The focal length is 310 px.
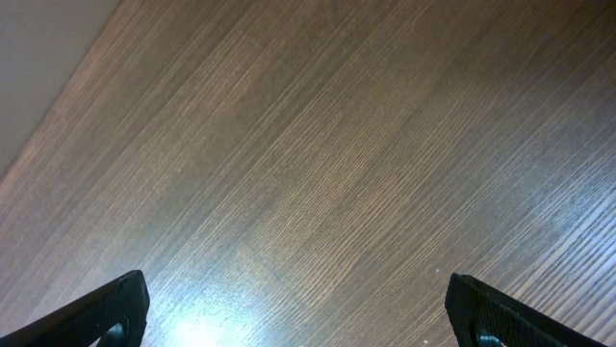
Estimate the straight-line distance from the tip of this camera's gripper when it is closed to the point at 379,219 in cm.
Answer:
21.7

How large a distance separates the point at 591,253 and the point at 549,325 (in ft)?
0.94

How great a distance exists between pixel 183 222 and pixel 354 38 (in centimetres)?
26.2

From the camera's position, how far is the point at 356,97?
308 mm

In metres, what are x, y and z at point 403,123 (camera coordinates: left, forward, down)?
(-0.094, 0.299, -0.046)

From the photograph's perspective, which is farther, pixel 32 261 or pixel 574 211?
pixel 32 261

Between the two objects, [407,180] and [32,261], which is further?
[32,261]

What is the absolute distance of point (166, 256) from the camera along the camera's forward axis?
33.9 cm

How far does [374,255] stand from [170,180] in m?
0.23

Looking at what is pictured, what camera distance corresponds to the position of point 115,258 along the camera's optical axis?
0.35 meters

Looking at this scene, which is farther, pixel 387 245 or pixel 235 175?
pixel 235 175

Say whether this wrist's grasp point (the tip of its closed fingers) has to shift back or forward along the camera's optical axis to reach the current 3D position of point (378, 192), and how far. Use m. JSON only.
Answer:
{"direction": "forward", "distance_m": 0.206}

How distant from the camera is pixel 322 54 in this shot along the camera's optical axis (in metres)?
0.32

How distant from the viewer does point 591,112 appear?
27.1cm

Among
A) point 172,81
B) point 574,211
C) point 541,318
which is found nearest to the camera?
point 541,318

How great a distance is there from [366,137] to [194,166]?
0.18 meters

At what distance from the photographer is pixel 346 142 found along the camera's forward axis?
1.010 feet

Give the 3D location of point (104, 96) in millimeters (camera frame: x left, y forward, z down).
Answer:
(233, 359, -87)

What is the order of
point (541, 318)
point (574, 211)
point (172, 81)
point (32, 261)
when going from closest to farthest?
point (541, 318), point (574, 211), point (172, 81), point (32, 261)

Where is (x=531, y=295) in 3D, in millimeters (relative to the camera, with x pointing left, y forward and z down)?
(-201, 274, 109)

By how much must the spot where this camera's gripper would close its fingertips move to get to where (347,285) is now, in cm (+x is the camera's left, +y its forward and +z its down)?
(-4.2, 20.8, 7.5)

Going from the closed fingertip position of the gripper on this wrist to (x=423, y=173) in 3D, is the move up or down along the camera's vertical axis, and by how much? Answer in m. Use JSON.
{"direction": "up", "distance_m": 0.033}

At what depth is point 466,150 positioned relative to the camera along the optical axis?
0.29 meters

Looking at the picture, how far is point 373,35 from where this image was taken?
30.7 centimetres

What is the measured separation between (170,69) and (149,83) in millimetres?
29

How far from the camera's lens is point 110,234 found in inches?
13.86

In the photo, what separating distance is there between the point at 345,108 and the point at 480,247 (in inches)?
7.10
